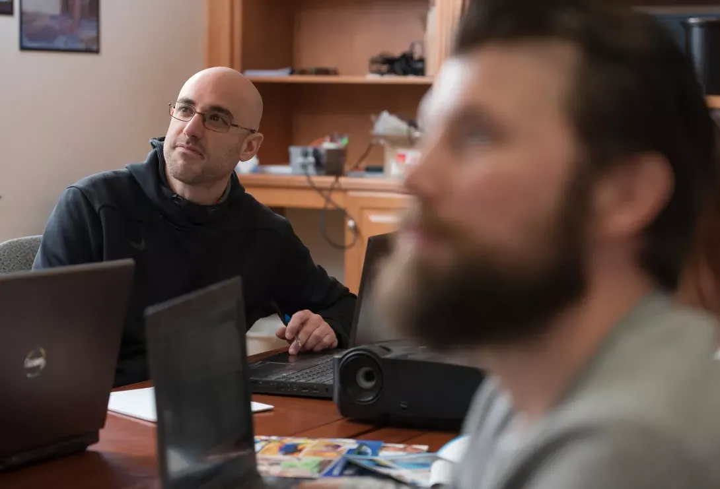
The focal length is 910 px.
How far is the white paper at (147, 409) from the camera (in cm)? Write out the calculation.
Endpoints: (110, 393), (256, 412)
True size ≈ 24.9 cm
Size in the image = √((256 - 110)² + (412 - 393)²) = 147 px
Depth = focal length × true size / size in the image = 910 × 24.9 / 147 = 154.1 cm
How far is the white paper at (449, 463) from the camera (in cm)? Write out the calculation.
Endpoints: (459, 435), (437, 484)
True size ≈ 7.2 cm
Size in the image = √((459 - 437)² + (484 - 435)²) = 54 px
Depth = focal length × true size / size in the image = 910 × 7.2 / 54 = 121.3 cm
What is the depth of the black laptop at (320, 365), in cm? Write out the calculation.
Endpoints: (391, 238), (250, 388)
True size ≈ 37.3 cm
Size in the image = √((391 - 250)² + (388 - 238)²) = 206 px
Depth = focal length × true size / size in the image = 910 × 37.3 / 206 = 164.8 cm
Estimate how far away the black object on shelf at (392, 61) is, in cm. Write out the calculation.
Endpoints: (369, 60), (424, 60)
True size ≈ 21.4 cm
Size in the image = 424 - 369 = 55 px
Depth = focal length × true size / size in the image = 910 × 21.4 / 55 = 354.1 cm
